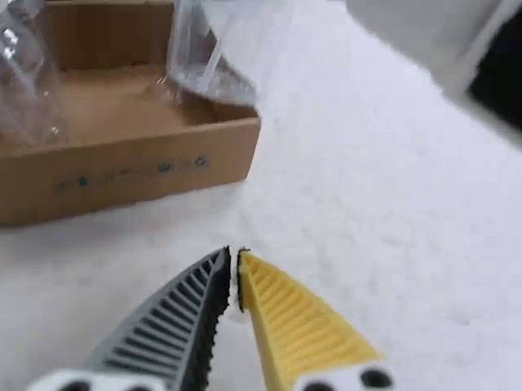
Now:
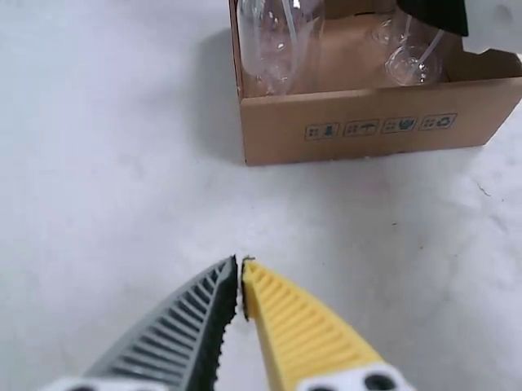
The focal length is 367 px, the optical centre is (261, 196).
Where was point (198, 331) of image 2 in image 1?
on the gripper
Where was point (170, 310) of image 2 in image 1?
on the gripper
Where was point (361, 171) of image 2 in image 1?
[133, 218]
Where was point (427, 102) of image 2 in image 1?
[176, 145]
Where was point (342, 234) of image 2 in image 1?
[110, 286]
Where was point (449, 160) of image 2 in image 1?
[218, 197]
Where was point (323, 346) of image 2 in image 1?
on the gripper
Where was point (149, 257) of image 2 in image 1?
out of view
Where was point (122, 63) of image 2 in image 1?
out of view
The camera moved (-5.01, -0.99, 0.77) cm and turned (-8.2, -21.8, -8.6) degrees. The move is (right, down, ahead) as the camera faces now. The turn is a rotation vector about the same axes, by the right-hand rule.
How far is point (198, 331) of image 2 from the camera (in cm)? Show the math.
In image 1: it moves with the camera, so can't triangulate
Estimated depth ≈ 9.4 cm
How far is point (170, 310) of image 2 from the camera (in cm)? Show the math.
In image 1: it moves with the camera, so can't triangulate
Estimated depth ≈ 10.1 cm
